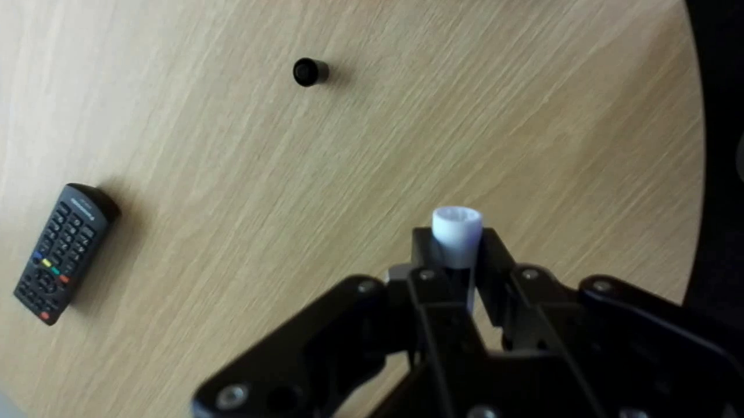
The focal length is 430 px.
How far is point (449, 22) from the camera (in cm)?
26.7
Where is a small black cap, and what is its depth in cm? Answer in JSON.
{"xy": [310, 71], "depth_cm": 27.2}
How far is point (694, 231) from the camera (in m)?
0.266
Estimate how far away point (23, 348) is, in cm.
48.7
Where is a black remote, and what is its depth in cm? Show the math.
Position in the image: (66, 250)
Endpoints: (38, 238), (89, 265)
Span in pixels = sqrt((89 - 38)^2 + (265 - 238)^2) = 58 px
Real span: about 5.2 cm
Distance from the camera = focal length * real span / span in pixels = 430 * 5.2 / 58 = 38.6 cm
